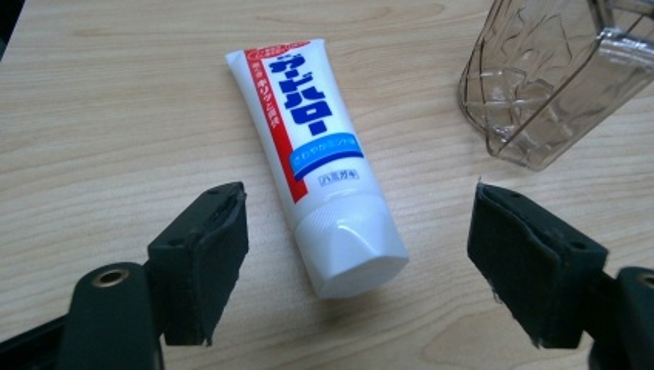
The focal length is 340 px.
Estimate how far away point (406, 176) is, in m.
0.17
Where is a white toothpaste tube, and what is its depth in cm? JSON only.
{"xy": [352, 250], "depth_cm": 11.2}
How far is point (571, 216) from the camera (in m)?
0.17
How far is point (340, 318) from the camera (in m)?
0.14
